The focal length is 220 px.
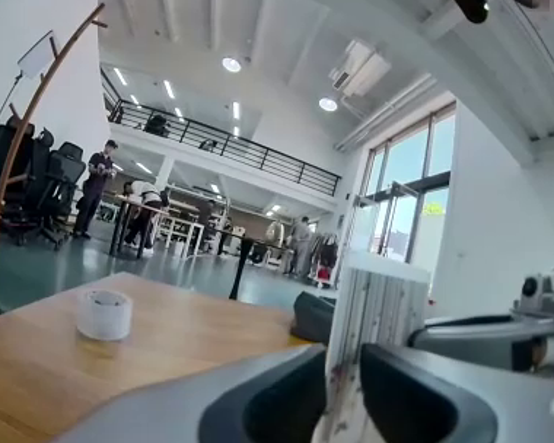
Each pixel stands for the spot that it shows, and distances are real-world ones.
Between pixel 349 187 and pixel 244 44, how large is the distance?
14.927 ft

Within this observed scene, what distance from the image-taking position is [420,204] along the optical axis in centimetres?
354.0

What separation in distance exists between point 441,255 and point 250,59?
6.183 m

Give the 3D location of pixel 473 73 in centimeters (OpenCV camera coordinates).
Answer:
(148.9, -128.3, 115.6)

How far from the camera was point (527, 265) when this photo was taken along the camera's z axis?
4.200 ft

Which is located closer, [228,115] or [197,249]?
[197,249]

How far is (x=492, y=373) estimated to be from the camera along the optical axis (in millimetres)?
42

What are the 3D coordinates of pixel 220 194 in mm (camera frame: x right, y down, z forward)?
(-1596, -762, 6410)

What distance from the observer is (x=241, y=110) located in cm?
584.5

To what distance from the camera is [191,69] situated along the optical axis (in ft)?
16.943

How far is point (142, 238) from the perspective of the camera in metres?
3.059

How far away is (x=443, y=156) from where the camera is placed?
10.571 ft

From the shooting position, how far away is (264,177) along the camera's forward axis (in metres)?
6.071

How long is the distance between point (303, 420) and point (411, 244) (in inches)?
164.50

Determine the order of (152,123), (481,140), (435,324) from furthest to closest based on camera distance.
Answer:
(152,123)
(481,140)
(435,324)

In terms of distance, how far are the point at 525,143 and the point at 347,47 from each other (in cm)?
378.5

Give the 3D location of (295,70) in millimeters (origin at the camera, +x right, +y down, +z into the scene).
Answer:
(277, -3753, 4989)

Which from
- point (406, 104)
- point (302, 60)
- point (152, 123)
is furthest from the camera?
point (152, 123)

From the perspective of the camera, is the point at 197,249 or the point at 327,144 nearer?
the point at 197,249

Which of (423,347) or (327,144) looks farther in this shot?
(327,144)

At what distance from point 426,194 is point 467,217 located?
4.641ft

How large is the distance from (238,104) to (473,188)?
568.9 cm

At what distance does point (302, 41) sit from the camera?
4.178 metres
